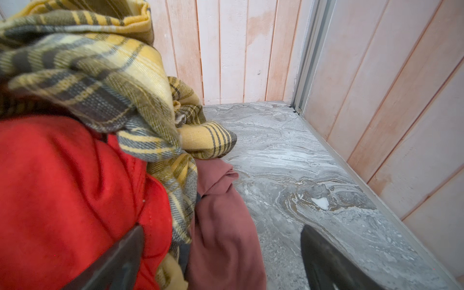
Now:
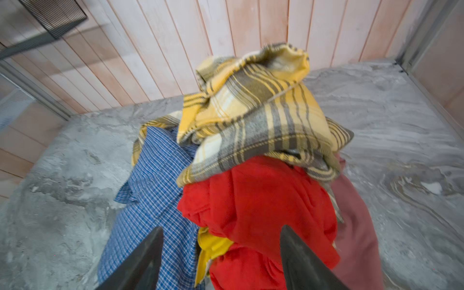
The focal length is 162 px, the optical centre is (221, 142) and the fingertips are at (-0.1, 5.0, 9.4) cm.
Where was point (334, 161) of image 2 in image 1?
[158, 122]
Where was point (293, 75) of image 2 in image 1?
[123, 18]
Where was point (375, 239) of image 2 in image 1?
[262, 274]
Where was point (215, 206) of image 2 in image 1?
out of view
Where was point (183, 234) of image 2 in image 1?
out of view
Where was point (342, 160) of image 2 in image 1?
[232, 173]
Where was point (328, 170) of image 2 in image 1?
[147, 136]
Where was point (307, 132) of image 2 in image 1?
[110, 66]
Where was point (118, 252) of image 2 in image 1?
out of view
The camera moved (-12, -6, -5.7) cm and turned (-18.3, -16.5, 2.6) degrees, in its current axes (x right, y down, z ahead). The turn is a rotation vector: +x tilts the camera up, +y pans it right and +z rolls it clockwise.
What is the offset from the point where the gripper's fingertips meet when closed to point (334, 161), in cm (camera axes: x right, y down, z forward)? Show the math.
Same point in image 1: (158, 122)
Lens distortion: small
Without the rotation = (158, 122) rotated by (18.3, 16.5, -2.6) degrees = (203, 71)
Shift in x = 203 − 334 = -131 px
Pixels from centre = 203 − 221 = -18 px
Depth = (focal length × move right − pixels from centre × move ahead) ÷ shift = (162 × (-12) − (-18) × (-5.7)) ÷ (-131) = (-1944 − 102.6) ÷ (-131) = -2046.6 ÷ (-131) = 15.6 cm
Right of the camera = (x − centre x) × depth ÷ focal length = (334 − 221) × 15.6 ÷ 162 = 10.9 cm
Down from the camera = (y − centre y) × depth ÷ focal length = (161 − 142) × 15.6 ÷ 162 = 1.8 cm
From the fingertips = (right, down, depth) − fingertips = (10.9, 1.8, 15.6) − (-0.1, 5.0, 9.4) = (11.0, -3.2, 6.2) cm
If I closed now, would that point be between the fingertips? no
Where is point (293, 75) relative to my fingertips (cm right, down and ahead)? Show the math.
Same point in image 1: (123, 18)
Lens distortion: small
Without the rotation = (123, 18) rotated by (18.3, 16.5, -2.6) degrees = (149, -57)
Shift in x = 149 − 293 = -144 px
Pixels from centre = 149 − 221 = -72 px
Depth = (focal length × move right − pixels from centre × move ahead) ÷ shift = (162 × (-12) − (-72) × (-5.7)) ÷ (-144) = (-1944 − 410.4) ÷ (-144) = -2354.4 ÷ (-144) = 16.4 cm
Right of the camera ≈ 7.3 cm
Down from the camera ≈ -6.3 cm
From the fingertips = (right, down, depth) − fingertips = (7.3, -6.3, 16.4) − (-0.1, 5.0, 9.4) = (7.4, -11.3, 7.0) cm
If I closed now, would that point be between the fingertips? no
